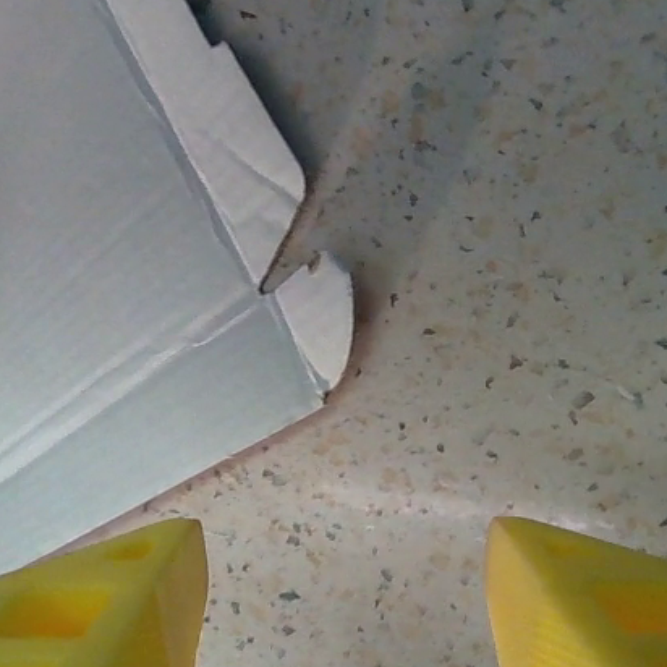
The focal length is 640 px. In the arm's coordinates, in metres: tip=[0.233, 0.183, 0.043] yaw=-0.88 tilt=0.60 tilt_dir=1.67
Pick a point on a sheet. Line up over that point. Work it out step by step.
Sheet: pixel (28, 245)
Spot straight below the gripper: (430, 473)
Error right in the picture ≈ -0.115 m
Error up in the picture ≈ 0.044 m
Picture right, in the arm's axes = (cos(yaw), sin(yaw)) = (cos(-0.88), sin(-0.88)) = (0.637, -0.771)
Picture up, in the arm's axes = (-sin(yaw), cos(yaw)) = (0.771, 0.637)
Move = error right * picture right + error up * picture up = -0.115 * (0.637, -0.771) + 0.044 * (0.771, 0.637) = (-0.039, 0.117) m
Goal = tip + move = (0.233, 0.183) + (-0.039, 0.117) = (0.194, 0.300) m
Length of the move = sqrt((-0.039)^2 + 0.117^2) = 0.123 m
Already lined up (within 0.02 m)? 0.123 >= 0.02, so no
